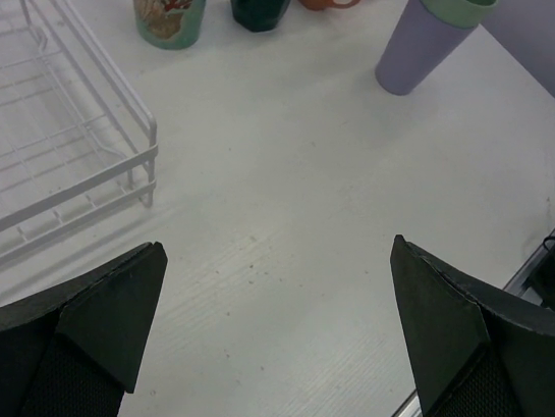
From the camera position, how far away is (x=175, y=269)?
36.7 centimetres

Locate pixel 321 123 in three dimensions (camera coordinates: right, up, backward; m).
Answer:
(0.054, 0.104, -0.487)

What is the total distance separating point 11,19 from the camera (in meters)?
0.44

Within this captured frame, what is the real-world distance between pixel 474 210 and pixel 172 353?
390mm

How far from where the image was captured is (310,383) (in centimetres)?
35.3

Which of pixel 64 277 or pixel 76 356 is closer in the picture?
pixel 76 356

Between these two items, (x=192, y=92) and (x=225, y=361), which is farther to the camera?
(x=192, y=92)

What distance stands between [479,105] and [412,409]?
448 millimetres

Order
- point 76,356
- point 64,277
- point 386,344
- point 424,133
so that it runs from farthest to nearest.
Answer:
point 424,133
point 386,344
point 64,277
point 76,356

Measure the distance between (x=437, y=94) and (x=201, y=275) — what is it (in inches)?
16.99

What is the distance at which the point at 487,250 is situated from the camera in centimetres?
47.0

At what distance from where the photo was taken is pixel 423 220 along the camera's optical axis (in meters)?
0.46

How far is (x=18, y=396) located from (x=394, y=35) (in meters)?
0.53

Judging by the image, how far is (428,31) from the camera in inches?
17.55

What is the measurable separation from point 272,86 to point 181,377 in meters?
0.34

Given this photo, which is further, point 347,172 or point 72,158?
point 347,172

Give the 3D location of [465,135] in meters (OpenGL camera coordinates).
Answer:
(0.268, 0.104, -0.549)

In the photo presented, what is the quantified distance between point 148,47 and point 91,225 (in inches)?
9.06

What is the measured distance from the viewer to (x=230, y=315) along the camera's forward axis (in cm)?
36.1

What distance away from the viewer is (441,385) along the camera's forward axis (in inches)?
3.77

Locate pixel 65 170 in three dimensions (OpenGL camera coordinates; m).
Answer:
(-0.199, 0.036, -0.381)

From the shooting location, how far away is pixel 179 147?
16.61 inches

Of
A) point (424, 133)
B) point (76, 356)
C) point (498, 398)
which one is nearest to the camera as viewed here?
point (498, 398)
